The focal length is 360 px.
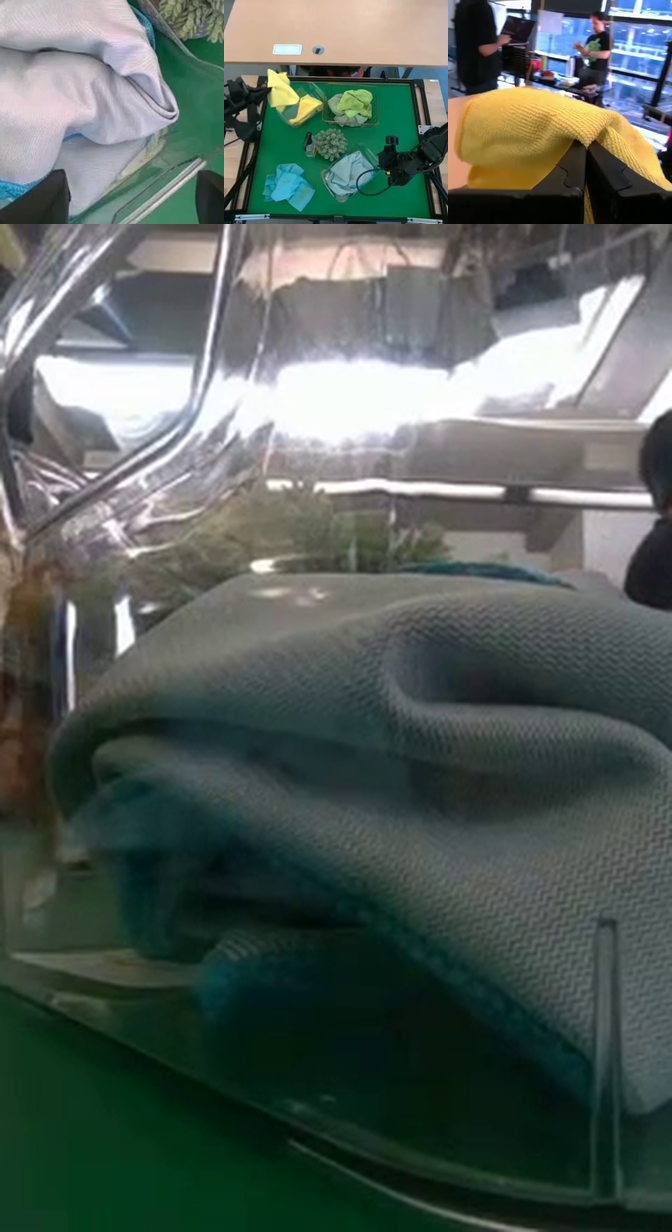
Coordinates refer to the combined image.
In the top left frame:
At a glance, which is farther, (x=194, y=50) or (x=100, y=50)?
(x=194, y=50)

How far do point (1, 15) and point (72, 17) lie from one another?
2.04 inches

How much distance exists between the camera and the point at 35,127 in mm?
221

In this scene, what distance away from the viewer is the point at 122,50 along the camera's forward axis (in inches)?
9.35

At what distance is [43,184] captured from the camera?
0.296ft

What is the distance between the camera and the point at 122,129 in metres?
0.261

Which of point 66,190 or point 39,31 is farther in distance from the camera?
point 39,31

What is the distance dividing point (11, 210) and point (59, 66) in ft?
0.619

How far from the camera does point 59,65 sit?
0.255 meters

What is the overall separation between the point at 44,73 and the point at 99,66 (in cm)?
4.1

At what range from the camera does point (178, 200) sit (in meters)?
0.317

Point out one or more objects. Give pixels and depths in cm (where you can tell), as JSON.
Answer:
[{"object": "clear tub", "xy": [211, 142]}, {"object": "light blue towel", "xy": [46, 64], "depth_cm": 26.1}]

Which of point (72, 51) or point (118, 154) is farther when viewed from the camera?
point (118, 154)

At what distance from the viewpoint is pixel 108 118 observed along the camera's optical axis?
0.253 m

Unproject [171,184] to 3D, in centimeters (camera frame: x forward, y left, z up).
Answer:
(20.8, -3.5, -4.3)

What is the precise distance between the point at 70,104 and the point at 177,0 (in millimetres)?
111

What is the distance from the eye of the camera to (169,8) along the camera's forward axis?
266mm

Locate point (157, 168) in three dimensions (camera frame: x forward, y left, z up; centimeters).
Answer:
(31.7, -4.0, -5.0)
